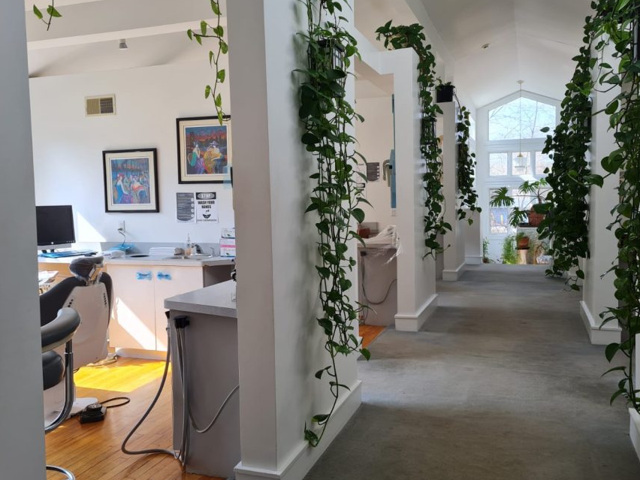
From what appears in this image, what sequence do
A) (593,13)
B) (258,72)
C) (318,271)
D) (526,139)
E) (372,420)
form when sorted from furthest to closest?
1. (526,139)
2. (593,13)
3. (372,420)
4. (318,271)
5. (258,72)

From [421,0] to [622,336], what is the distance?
149 inches

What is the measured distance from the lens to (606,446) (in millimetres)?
2866

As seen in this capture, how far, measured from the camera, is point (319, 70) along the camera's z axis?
2.60 meters

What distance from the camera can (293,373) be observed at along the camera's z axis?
2.51m

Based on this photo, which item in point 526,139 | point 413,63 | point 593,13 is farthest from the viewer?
point 526,139

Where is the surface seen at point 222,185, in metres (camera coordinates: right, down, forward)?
(-0.94, -0.53, 5.78)

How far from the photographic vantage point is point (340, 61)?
9.20 feet

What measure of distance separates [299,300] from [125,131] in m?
4.23

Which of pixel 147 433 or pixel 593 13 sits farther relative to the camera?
pixel 593 13

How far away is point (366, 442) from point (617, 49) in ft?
6.81

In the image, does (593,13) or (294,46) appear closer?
(294,46)

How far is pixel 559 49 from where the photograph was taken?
8.57 metres

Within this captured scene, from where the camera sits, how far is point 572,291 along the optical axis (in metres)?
7.27

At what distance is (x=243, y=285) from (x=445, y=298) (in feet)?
16.3

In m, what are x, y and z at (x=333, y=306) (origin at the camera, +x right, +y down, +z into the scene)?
(0.06, 0.32, 2.85)

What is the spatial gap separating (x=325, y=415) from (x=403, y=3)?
4.02 m

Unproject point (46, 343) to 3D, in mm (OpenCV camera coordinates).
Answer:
(-956, 361, 2094)

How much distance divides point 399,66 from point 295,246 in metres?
3.06

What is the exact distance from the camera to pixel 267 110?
88.0 inches

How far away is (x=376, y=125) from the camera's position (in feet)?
25.6

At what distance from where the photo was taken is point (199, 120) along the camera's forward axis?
5804 mm

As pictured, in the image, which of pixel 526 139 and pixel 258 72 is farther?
pixel 526 139
